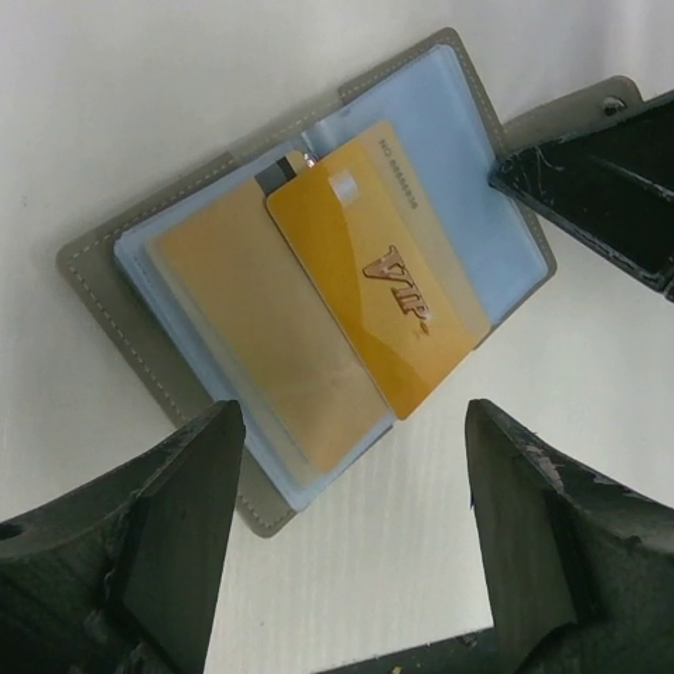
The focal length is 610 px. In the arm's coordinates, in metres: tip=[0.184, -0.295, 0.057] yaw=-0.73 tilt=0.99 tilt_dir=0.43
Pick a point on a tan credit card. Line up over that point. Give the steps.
Tan credit card: pixel (336, 216)
Going straight down, the gripper lands at: (285, 399)
Error right in the image ≈ 0.016 m
Error up in the image ≈ 0.056 m
Image right, in the arm's axes = (cos(yaw), sin(yaw)) = (cos(-0.73), sin(-0.73)) = (0.745, -0.667)
Image up, in the arm's axes = (-sin(yaw), cos(yaw)) = (0.667, 0.745)
Move = error right × image right + error up × image up = 0.016 × (0.745, -0.667) + 0.056 × (0.667, 0.745) = (0.049, 0.031) m
Target = tip + move = (0.184, -0.295) + (0.049, 0.031) = (0.233, -0.264) m
Distance to move = √(0.049² + 0.031²) = 0.058 m
Already lined up (within 0.02 m)? 0.058 ≥ 0.02, so no
